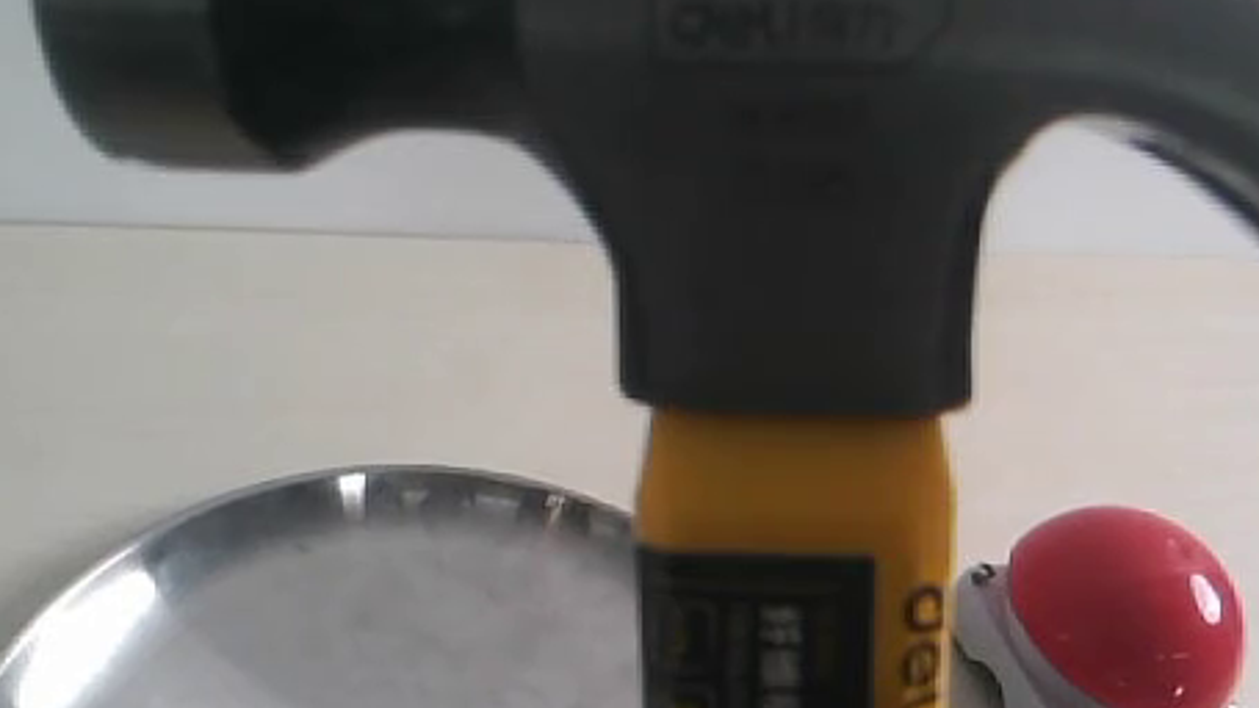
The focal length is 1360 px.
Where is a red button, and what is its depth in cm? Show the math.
Location: (1122, 598)
Edges: (1022, 536), (1236, 679)
Size in the image = sqrt((1236 - 1022)**2 + (679 - 536)**2) = 257 px
True size ~ 8.9 cm
Depth = focal length * true size / size in the image = 1360 * 8.9 / 257 = 47.1 cm
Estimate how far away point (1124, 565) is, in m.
0.481
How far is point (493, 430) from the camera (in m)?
0.508
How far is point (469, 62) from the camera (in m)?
0.083
